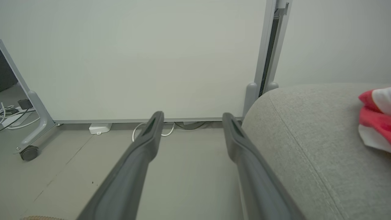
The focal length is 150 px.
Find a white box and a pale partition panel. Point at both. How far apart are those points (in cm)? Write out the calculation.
White box: at (99, 128), depth ≈ 74.3 cm
Pale partition panel: at (137, 61), depth ≈ 55.5 cm
Difference across the image ≈ 38.3 cm
Depth difference = 74.3 - 55.5 = 18.8 cm
Total distance = √(difference across the image² + depth difference²) = √(38.3² + 18.8²) = 42.7 cm
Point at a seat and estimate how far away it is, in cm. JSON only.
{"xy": [305, 128], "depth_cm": 19.9}
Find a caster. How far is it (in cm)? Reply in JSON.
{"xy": [29, 152], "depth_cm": 60.7}
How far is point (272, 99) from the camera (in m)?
0.295
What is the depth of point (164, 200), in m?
0.466
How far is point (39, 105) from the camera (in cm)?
67.4
